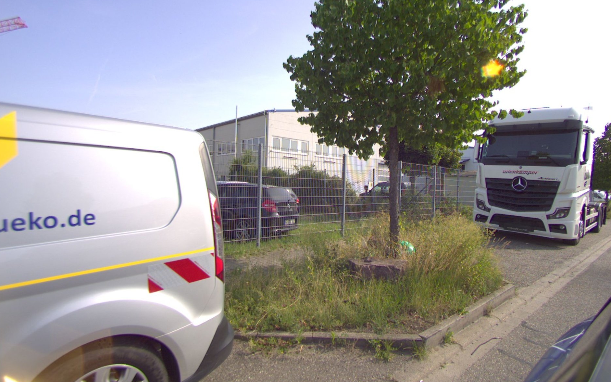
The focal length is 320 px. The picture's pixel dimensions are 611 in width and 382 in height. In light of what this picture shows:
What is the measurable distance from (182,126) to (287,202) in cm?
531

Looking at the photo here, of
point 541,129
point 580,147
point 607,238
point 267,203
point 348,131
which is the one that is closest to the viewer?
point 348,131

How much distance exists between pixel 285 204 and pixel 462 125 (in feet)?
13.3

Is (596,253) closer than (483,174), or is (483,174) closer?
(596,253)

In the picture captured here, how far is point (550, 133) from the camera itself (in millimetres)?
8623

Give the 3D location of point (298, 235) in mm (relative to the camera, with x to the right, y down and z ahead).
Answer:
(-193, 1171, 8954)

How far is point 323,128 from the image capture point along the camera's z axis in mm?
5125

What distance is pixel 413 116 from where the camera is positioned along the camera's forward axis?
4376 millimetres

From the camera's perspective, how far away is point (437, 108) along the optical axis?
4207 millimetres

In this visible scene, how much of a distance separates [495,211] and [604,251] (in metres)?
2.51

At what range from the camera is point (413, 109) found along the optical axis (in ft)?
13.6

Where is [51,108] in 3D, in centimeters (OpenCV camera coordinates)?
(-143, -45, 179)

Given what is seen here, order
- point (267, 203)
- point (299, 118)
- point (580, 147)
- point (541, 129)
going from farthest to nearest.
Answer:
point (541, 129)
point (580, 147)
point (267, 203)
point (299, 118)

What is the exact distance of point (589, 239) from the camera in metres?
9.76

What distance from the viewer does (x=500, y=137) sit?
9.50 metres

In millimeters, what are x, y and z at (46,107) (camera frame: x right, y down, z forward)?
(-1441, -446, 1782)

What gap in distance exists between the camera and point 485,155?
31.9 ft

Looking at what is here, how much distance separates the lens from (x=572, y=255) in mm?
7324

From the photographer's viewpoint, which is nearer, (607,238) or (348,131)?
(348,131)

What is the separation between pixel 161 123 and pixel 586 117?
34.1 ft

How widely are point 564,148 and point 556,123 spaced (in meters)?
0.69

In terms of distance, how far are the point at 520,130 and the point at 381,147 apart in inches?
239
